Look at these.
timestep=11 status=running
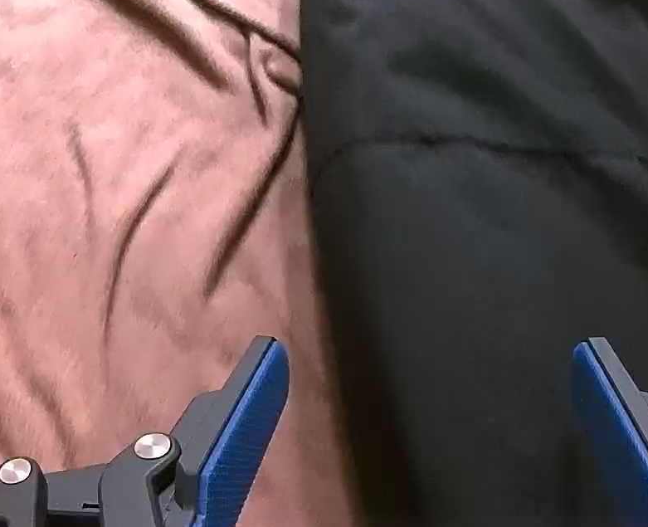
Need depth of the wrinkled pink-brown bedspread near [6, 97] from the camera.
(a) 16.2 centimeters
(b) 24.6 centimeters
a
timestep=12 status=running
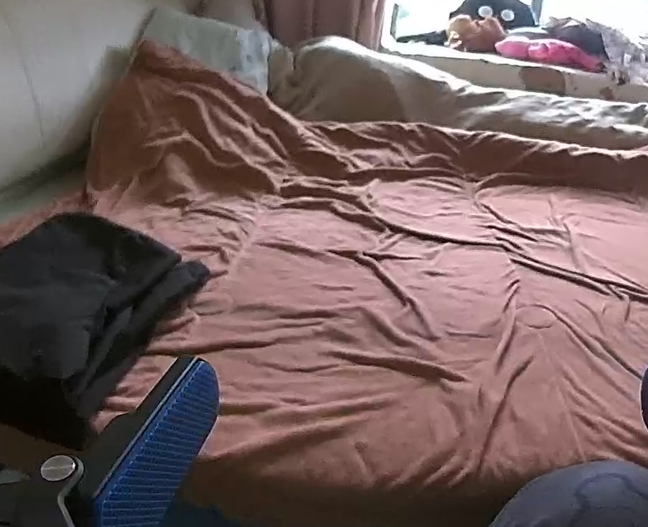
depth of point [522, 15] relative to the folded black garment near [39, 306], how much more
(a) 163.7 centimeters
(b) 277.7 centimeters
a
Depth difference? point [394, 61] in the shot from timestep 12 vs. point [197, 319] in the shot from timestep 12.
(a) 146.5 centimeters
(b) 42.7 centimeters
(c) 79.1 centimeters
c
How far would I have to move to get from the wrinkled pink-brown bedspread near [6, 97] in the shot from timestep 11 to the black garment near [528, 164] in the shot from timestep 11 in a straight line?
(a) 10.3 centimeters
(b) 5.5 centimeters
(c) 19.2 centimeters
c
